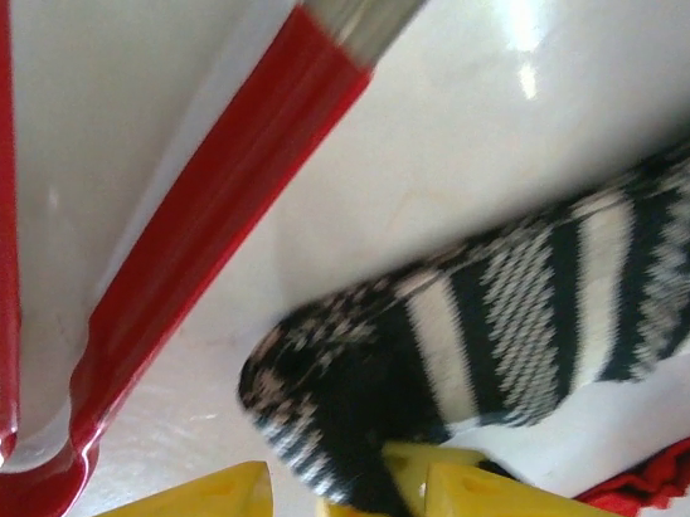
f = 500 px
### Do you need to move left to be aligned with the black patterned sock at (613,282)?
No.

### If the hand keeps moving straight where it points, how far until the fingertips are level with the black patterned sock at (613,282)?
4.8 cm.

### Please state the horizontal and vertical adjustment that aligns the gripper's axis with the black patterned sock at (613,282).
6.9 cm right, 2.1 cm up.

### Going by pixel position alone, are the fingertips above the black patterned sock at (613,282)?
No.

